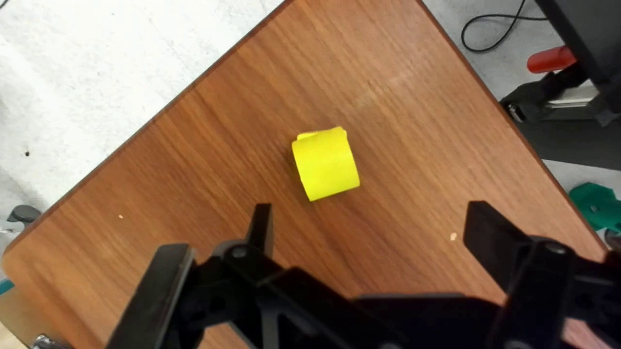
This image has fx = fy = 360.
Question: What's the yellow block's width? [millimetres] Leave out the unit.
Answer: 30

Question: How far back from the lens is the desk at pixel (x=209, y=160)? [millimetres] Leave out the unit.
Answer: 238

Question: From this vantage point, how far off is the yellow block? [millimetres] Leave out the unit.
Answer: 186

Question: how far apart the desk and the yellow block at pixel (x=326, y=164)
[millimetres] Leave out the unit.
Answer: 92

